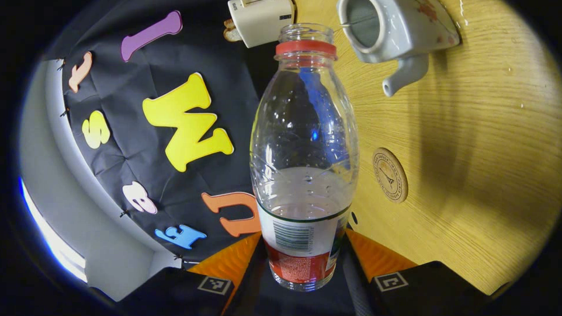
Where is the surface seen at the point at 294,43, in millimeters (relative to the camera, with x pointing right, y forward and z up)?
(4, 71, 60)

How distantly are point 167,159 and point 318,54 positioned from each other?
0.800m

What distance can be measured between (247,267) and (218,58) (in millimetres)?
663

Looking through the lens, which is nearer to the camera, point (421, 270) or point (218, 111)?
point (421, 270)

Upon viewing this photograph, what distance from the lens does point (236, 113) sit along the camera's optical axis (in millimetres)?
609

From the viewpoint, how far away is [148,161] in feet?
2.276

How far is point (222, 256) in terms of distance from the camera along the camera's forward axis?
0.098 m

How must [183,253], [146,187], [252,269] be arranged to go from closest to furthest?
[252,269] < [146,187] < [183,253]

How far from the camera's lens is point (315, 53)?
0.241 feet

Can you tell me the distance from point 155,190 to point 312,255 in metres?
0.919

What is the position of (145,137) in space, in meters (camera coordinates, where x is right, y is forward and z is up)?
(-0.587, 0.645, 0.095)

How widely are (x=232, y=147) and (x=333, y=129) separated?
0.612 meters

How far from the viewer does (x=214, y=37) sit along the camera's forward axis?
0.500 meters

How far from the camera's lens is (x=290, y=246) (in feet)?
0.322

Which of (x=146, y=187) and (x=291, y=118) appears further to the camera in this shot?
(x=146, y=187)

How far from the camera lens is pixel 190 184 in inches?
28.90

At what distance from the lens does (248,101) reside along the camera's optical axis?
1.946 feet

